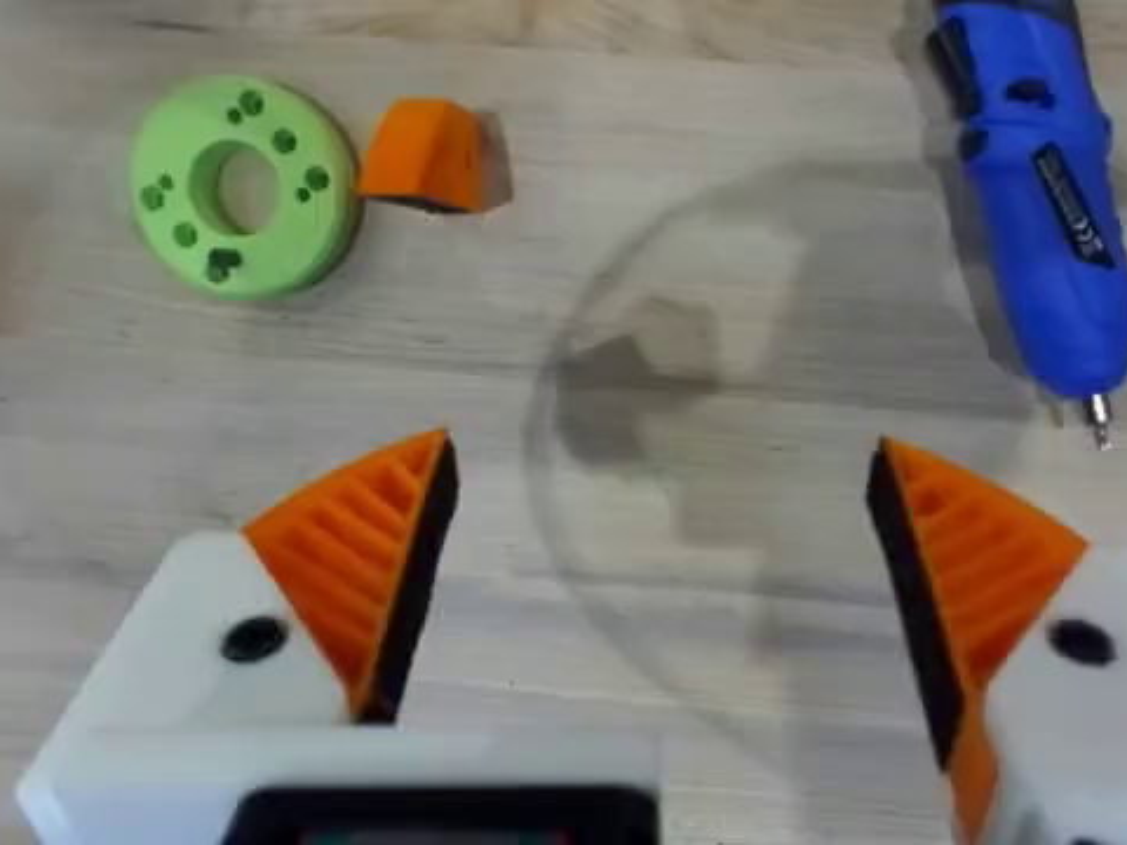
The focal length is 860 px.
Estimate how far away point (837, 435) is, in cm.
37.2
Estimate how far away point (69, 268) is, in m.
0.378
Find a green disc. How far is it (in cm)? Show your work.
Pixel: (226, 116)
Edge pixels: (232, 77), (254, 296)
Apparent size = sqrt((254 - 232)^2 + (296 - 77)^2) = 220 px
Actual size: about 8.7 cm
Distance from the camera = focal length * actual size / apparent size = 860 * 8.7 / 220 = 34.0 cm
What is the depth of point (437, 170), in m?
0.297
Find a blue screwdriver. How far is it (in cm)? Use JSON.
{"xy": [1003, 45], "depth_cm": 30.9}
